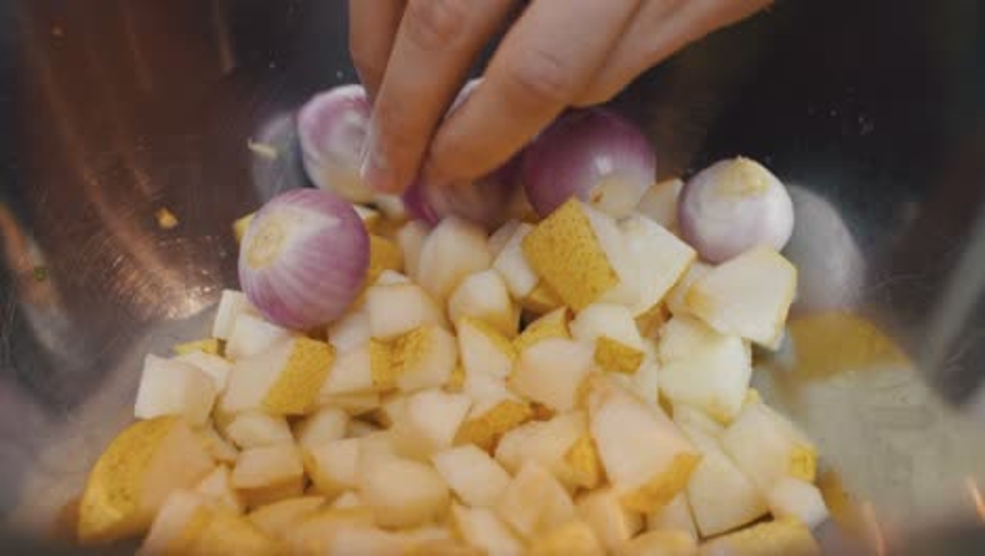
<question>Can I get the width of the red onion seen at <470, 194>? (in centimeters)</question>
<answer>approx. 2.9cm</answer>
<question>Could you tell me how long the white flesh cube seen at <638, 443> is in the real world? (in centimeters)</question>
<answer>approx. 2.7cm</answer>
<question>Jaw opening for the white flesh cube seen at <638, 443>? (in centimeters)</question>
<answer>approx. 1.7cm</answer>
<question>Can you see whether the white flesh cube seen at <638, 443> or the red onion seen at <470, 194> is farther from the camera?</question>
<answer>the red onion</answer>
